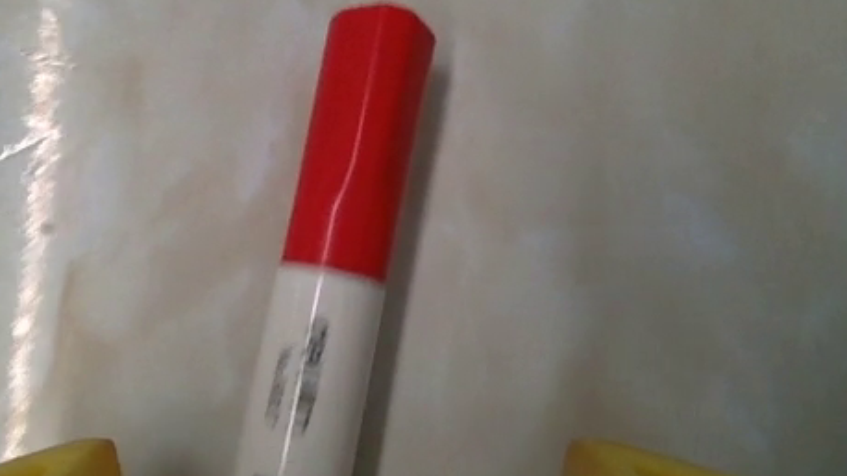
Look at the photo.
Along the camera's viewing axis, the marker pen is 9.5 cm out.
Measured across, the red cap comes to 1.5 cm.
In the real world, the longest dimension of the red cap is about 3.8 cm.
